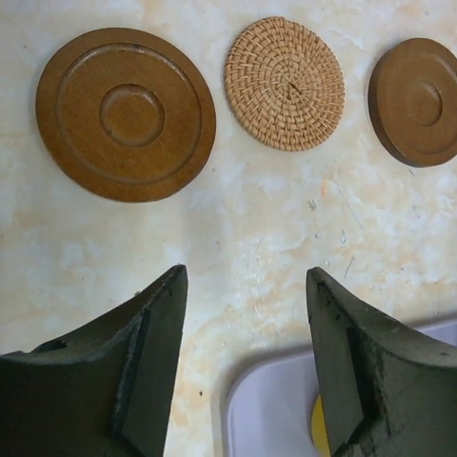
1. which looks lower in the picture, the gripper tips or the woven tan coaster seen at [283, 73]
the gripper tips
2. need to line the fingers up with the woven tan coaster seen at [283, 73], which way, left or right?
right
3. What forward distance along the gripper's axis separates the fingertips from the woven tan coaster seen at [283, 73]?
18.2 centimeters
